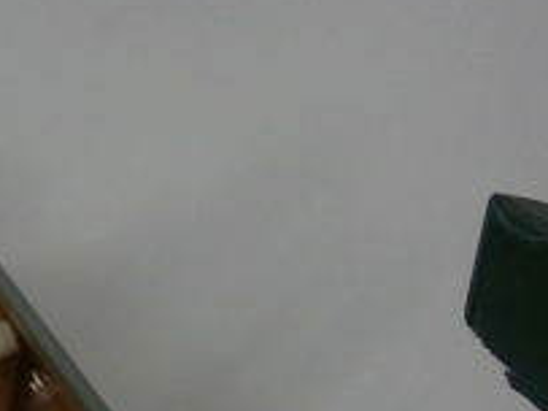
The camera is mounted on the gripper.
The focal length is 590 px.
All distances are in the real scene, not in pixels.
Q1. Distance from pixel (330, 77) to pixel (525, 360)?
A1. They're about 0.268 metres apart.

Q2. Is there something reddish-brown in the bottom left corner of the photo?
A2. Yes, a reddish-brown area shows in the bottom left corner.

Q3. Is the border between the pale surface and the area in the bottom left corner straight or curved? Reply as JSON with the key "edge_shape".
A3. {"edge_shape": "straight"}

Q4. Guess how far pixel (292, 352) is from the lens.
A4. Around 0.247 metres.

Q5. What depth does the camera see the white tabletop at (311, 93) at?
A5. Its depth is about 0.329 metres.

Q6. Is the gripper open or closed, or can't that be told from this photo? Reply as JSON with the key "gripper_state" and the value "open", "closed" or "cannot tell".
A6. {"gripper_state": "cannot tell"}

